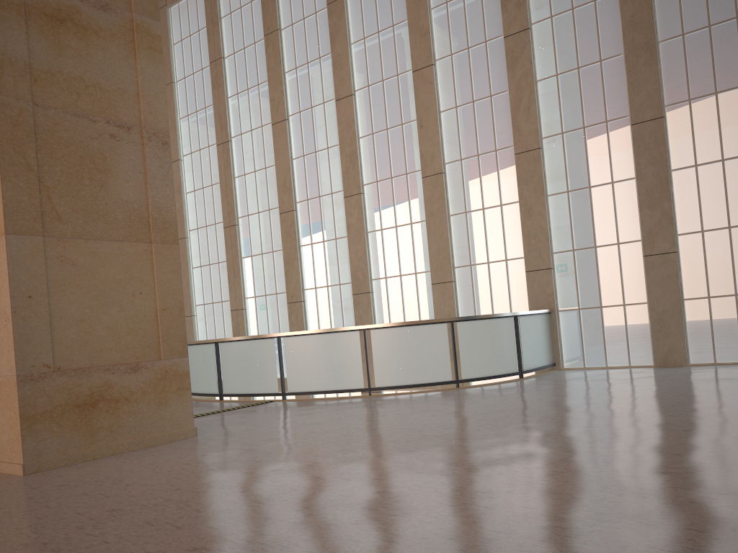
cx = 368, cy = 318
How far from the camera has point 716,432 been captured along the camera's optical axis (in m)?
7.97

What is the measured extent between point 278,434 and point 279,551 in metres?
6.03

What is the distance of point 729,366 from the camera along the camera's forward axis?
50.1ft

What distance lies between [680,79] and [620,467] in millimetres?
13403

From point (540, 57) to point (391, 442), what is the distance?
13917mm

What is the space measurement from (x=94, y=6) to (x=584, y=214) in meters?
13.0

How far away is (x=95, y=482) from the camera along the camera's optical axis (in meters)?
8.26

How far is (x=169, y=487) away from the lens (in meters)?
7.62

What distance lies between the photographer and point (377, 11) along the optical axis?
71.6ft

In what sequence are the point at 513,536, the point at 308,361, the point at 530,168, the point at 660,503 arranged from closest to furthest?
the point at 513,536, the point at 660,503, the point at 308,361, the point at 530,168

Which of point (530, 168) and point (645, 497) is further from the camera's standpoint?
point (530, 168)

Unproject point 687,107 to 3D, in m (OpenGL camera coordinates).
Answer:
(8.10, 5.36, -16.20)

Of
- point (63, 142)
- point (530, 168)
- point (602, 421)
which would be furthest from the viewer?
point (530, 168)

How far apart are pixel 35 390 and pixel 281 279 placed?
16.0 metres

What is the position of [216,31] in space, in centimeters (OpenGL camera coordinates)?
(-636, 1198, -2660)

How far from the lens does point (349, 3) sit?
22552 millimetres

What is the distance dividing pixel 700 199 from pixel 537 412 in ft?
29.2

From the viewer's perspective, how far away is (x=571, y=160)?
59.1 feet

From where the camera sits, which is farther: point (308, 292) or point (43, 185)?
point (308, 292)

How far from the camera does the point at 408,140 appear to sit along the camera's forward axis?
69.9 feet

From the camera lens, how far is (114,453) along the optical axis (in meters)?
10.3

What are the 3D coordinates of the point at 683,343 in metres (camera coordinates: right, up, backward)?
(8.06, -0.66, -16.34)
